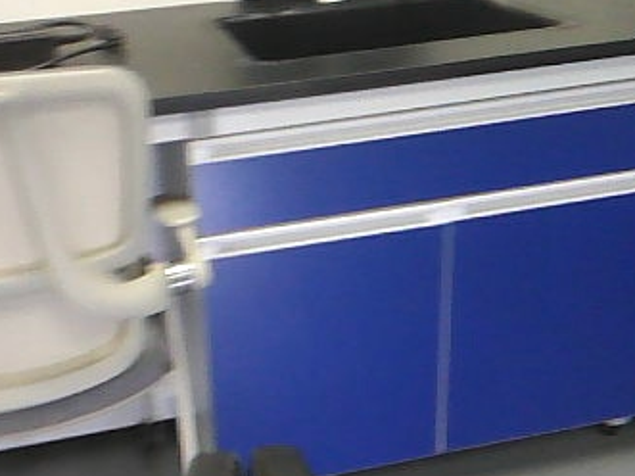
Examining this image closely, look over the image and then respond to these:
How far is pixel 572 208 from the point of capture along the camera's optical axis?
5.003ft

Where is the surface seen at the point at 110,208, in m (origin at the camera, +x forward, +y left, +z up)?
(1.115, 0.246, 0.036)

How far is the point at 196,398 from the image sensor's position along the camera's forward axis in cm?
155.2

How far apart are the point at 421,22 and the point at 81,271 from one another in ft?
2.93

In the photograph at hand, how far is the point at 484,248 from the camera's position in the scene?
150.7 cm

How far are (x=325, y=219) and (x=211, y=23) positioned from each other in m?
0.53

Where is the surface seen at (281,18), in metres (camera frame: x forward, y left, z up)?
(1.717, 0.066, 0.393)

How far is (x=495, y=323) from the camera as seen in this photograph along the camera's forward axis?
157.0 cm

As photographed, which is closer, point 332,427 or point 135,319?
point 135,319

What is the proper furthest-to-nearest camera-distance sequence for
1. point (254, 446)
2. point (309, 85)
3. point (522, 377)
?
point (522, 377) → point (254, 446) → point (309, 85)

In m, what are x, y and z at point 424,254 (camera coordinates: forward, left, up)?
(1.479, -0.164, -0.025)

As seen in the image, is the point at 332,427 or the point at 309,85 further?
the point at 332,427

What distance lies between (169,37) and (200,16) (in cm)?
18.5

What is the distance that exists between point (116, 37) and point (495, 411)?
0.90 meters

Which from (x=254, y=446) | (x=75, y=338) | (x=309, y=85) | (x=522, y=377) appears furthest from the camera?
(x=522, y=377)

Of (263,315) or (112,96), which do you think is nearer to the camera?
(112,96)

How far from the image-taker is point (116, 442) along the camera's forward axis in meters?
1.83

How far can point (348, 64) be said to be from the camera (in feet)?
4.50

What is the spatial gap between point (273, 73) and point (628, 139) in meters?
0.56

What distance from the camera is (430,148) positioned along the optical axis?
141.1cm

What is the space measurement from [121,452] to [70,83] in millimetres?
994

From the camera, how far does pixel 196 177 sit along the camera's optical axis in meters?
1.32

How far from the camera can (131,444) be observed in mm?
1826
